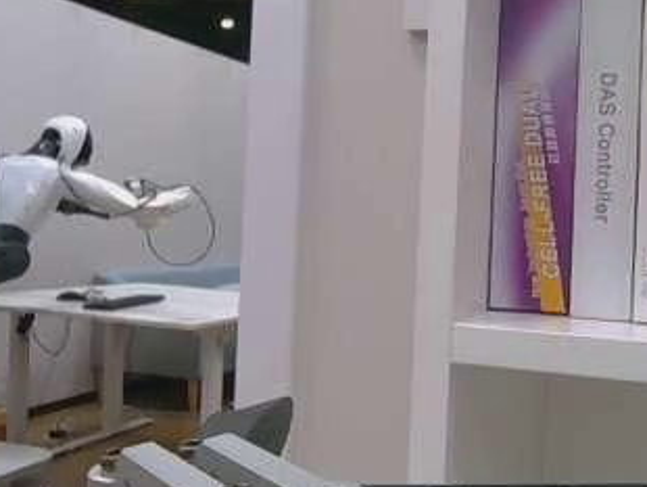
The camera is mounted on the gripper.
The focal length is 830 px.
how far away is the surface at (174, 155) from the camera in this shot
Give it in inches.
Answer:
~198.2 inches
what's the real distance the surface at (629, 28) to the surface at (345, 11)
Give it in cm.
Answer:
~30.7 centimetres
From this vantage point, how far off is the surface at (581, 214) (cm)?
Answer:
~39.3 centimetres
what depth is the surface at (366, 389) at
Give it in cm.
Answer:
~64.6 centimetres
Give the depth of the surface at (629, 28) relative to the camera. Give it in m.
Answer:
~0.379 metres
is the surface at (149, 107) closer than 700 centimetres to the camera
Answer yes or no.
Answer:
yes
